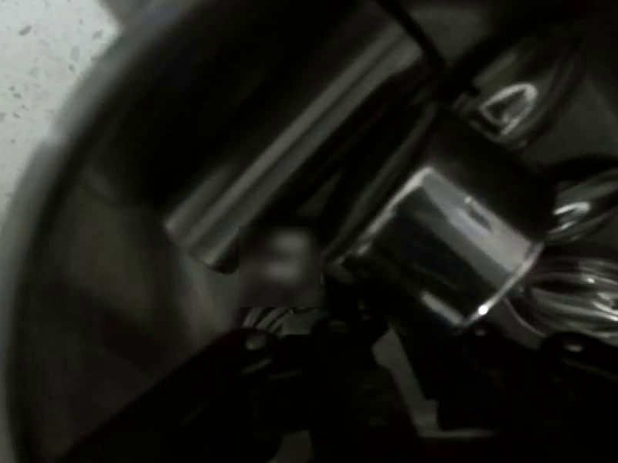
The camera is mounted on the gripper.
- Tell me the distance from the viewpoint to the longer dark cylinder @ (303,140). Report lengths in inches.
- Approximately 5.3 in.
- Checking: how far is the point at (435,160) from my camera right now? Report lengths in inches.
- 4.9 in or so.
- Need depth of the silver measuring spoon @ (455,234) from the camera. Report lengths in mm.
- I'd say 127 mm.
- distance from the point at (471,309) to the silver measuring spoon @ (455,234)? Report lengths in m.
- Somewhere around 0.018 m.
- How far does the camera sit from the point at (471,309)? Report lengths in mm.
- It's roughly 131 mm from the lens.
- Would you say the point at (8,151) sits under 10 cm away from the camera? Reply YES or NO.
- NO
